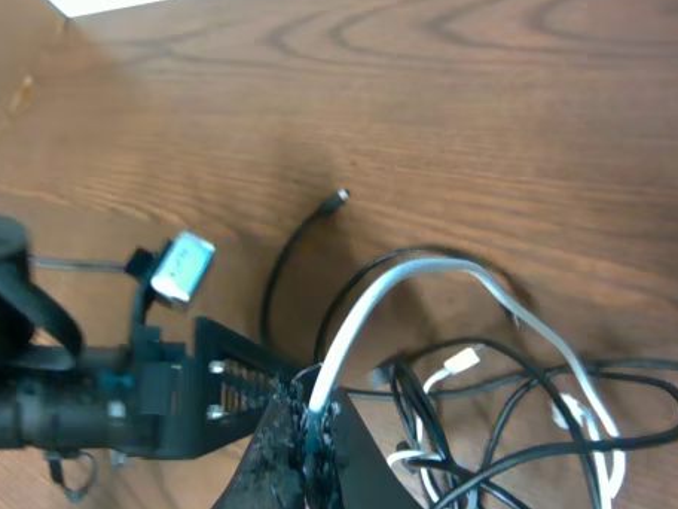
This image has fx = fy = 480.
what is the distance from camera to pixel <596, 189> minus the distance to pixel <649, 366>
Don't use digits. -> five centimetres
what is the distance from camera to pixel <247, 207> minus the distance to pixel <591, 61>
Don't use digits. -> nine centimetres
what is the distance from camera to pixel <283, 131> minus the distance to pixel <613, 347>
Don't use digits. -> eighteen centimetres
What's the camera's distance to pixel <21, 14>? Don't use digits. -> seventy-seven centimetres
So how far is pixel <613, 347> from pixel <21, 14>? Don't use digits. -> ninety-six centimetres
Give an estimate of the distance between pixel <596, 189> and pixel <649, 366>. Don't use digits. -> twelve centimetres
